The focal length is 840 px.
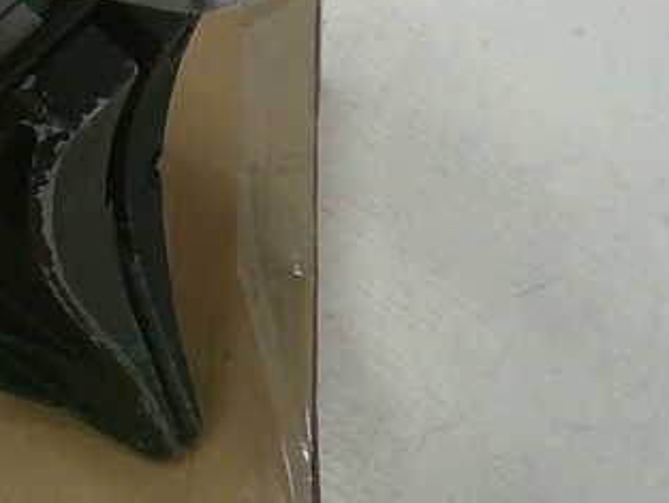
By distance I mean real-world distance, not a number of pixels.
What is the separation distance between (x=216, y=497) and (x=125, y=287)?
0.084 meters

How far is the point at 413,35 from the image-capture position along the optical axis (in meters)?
0.313

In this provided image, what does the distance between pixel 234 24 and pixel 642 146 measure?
151 millimetres

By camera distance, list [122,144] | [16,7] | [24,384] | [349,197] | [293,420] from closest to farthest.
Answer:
[16,7]
[122,144]
[24,384]
[293,420]
[349,197]

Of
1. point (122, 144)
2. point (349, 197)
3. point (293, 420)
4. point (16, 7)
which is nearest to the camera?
point (16, 7)

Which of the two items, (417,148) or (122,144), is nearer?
(122,144)

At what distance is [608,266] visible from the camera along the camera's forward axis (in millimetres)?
293

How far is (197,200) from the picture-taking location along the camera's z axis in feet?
0.919

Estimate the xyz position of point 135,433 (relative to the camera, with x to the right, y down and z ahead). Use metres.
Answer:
(-0.054, 0.049, 0.224)

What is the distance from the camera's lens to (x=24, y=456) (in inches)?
9.47

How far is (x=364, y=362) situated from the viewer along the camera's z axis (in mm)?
276

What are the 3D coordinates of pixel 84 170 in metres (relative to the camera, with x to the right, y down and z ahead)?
(-0.049, -0.016, 0.164)

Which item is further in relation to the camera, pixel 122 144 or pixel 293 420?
pixel 293 420

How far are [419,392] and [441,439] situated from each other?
1.7 centimetres

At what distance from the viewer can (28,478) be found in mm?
239

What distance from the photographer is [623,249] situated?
0.968ft

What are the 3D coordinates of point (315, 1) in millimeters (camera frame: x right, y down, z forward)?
(-7, -88, 306)

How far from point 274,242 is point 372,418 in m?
0.066

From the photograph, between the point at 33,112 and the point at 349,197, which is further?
the point at 349,197

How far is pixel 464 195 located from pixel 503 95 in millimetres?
41

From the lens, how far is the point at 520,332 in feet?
0.930

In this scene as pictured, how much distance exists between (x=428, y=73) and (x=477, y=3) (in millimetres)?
35

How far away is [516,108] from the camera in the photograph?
307 mm
